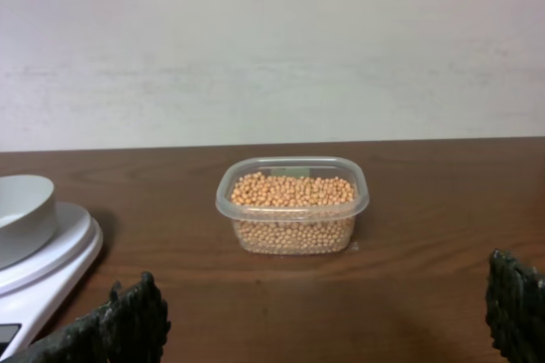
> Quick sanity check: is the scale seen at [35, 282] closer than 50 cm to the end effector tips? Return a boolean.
true
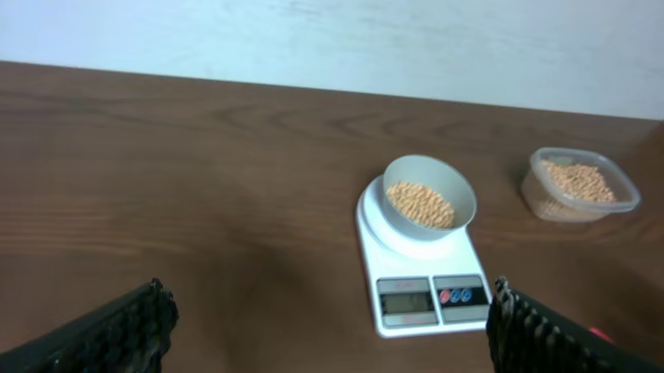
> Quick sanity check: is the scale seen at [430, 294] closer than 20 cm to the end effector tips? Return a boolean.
false
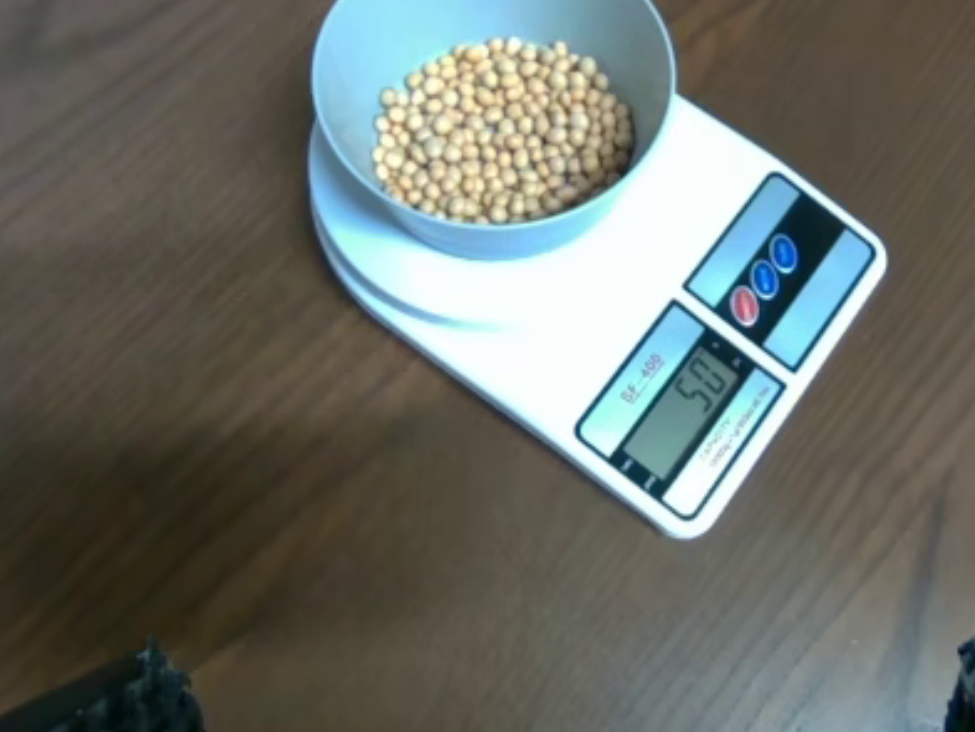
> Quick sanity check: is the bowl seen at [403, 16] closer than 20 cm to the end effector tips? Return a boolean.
false
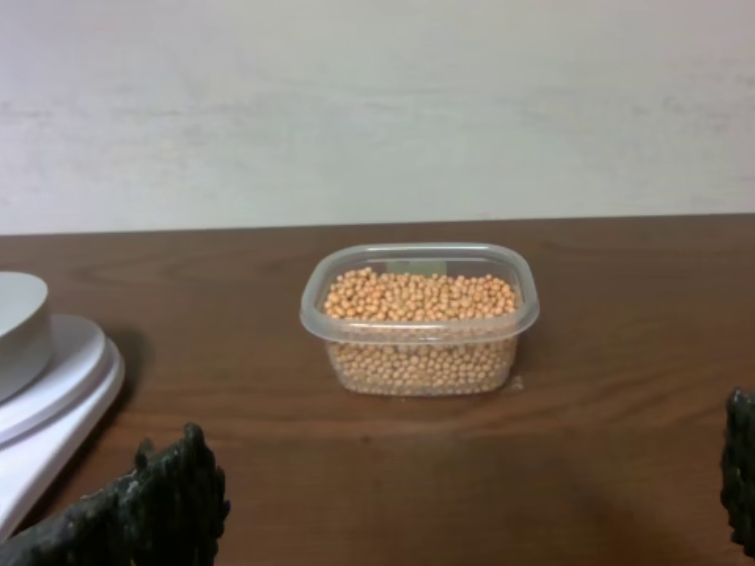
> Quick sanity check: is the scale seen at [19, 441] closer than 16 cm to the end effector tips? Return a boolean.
false
